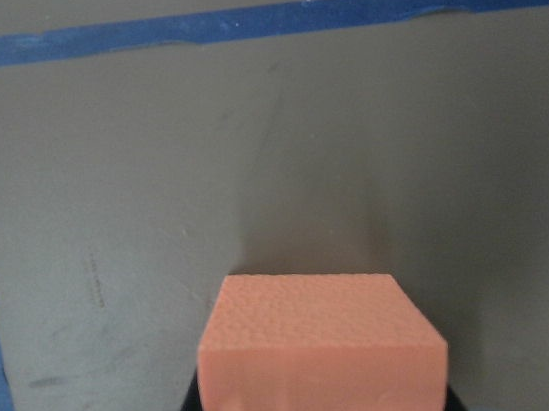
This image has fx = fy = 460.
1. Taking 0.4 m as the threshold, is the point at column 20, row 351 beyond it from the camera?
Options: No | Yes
No
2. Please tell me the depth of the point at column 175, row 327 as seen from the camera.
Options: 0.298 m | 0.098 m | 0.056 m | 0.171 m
0.171 m
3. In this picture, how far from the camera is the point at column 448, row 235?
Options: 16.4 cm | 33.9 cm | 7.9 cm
16.4 cm
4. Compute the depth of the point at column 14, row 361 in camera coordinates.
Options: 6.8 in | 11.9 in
6.8 in
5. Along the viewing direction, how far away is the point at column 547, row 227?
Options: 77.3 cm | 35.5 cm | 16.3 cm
16.3 cm
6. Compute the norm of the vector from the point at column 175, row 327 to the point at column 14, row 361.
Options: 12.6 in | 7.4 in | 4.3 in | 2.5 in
2.5 in
